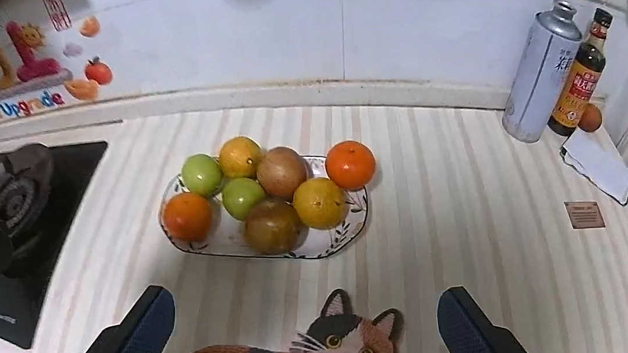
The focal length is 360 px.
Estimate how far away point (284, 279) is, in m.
0.422
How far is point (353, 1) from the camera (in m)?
0.456
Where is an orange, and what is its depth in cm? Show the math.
Position in the image: (350, 160)
Edge pixels: (332, 147), (368, 182)
Span in the image = √((368 − 332)² + (182 − 147)²) = 50 px
True span ≈ 6.1 cm
Distance = focal length × true span ÷ span in the image = 360 × 6.1 ÷ 50 = 43.9 cm
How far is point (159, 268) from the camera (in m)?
0.441
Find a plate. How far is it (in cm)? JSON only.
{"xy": [225, 241], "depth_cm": 44.9}
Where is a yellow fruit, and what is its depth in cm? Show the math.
Position in the image: (318, 197)
Edge pixels: (292, 203), (345, 203)
Span in the image = 345 − 292 = 53 px
True span ≈ 6.2 cm
Distance = focal length × true span ÷ span in the image = 360 × 6.2 ÷ 53 = 42.1 cm
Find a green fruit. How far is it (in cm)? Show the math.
Position in the image: (241, 194)
Edge pixels: (226, 210), (254, 180)
Span in the image = √((254 − 226)² + (210 − 180)²) = 41 px
True span ≈ 5.1 cm
Distance = focal length × true span ÷ span in the image = 360 × 5.1 ÷ 41 = 44.8 cm
